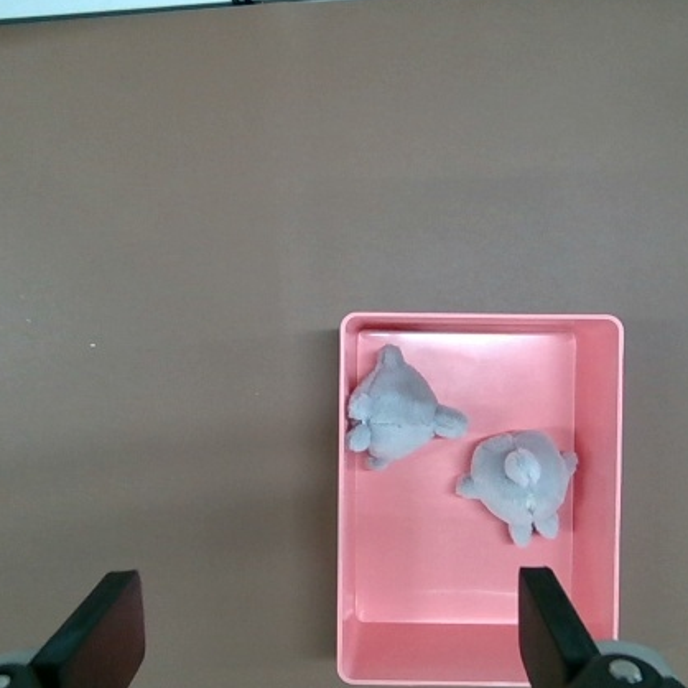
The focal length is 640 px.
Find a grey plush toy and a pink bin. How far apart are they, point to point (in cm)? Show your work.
Grey plush toy: pixel (395, 412), depth ≈ 56.3 cm
Pink bin: pixel (428, 563), depth ≈ 64.2 cm
Difference in the image plane ≈ 16.5 cm
Depth difference = 64.2 − 56.3 = 7.9 cm
Total distance = √(difference in the image plane² + depth difference²) = √(16.5² + 7.9²) = 18.3 cm
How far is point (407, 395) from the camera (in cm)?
57.2
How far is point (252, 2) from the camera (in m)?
0.64
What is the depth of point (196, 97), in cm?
63.8
